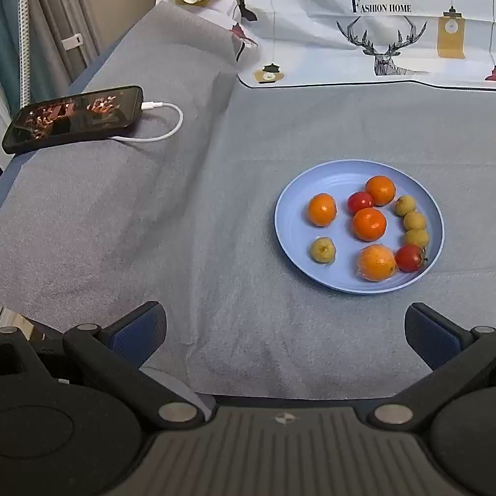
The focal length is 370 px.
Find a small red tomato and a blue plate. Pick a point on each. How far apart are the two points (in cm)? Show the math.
Small red tomato: at (360, 199), depth ≈ 42.2 cm
Blue plate: at (338, 179), depth ≈ 46.6 cm
Difference in the image plane ≈ 3.4 cm
Depth difference = 46.6 - 42.2 = 4.4 cm
Total distance = √(difference in the image plane² + depth difference²) = √(3.4² + 4.4²) = 5.6 cm
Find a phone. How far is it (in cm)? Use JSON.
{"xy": [107, 112], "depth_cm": 33.0}
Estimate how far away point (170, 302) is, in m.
0.34
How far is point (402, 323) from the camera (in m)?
0.35
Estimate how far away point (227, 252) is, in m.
0.41
